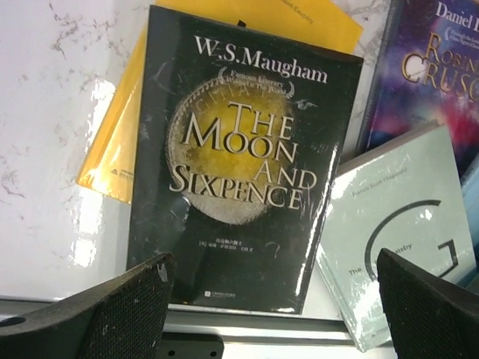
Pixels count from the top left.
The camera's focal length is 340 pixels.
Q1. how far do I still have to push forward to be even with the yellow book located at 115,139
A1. Roughly 0.121 m

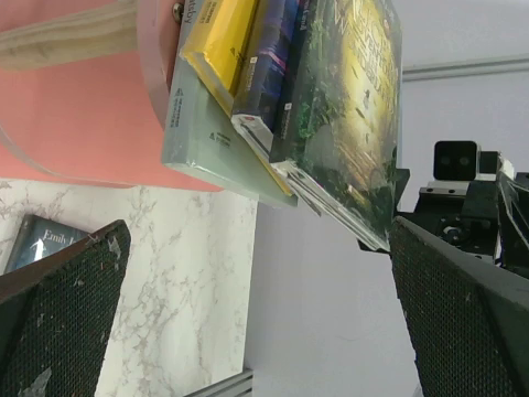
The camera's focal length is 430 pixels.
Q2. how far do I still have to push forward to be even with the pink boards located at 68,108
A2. Roughly 0.195 m

